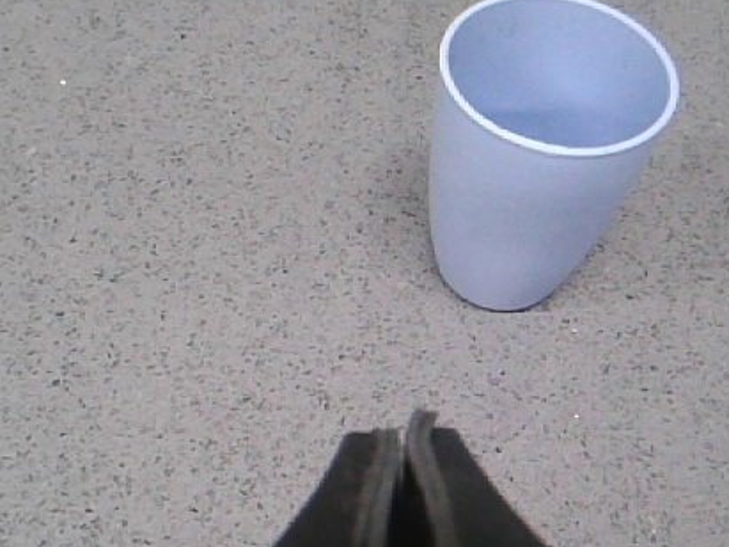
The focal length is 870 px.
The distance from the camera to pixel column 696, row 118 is 17 inches.
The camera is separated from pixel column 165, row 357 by 13 inches.
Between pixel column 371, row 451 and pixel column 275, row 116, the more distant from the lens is pixel column 275, row 116.
